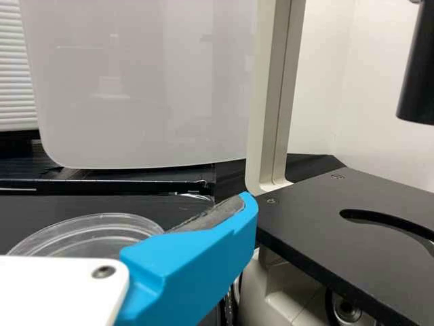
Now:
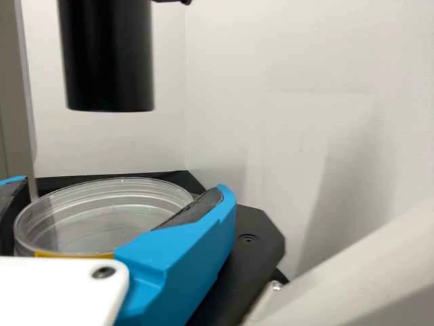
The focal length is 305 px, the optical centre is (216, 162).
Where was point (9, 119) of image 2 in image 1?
[282, 135]
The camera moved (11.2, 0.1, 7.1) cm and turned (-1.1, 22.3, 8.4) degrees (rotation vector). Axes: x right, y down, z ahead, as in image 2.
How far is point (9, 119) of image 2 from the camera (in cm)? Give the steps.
In image 1: (282, 135)
Lens distortion: small
With the camera's turn undone = (282, 135) rotated by (1.1, -22.3, -8.4) degrees = (157, 129)
Parallax in x = 157 - 9 = 148 px
Pixels from centre = 157 - 216 = -59 px
Depth = (focal length * move right - pixels from centre * move ahead) / parallax = (305 * 11.2 - (-59) * 7.1) / 148 = (3416 - (-418.9)) / 148 = 3834.9 / 148 = 25.9 cm
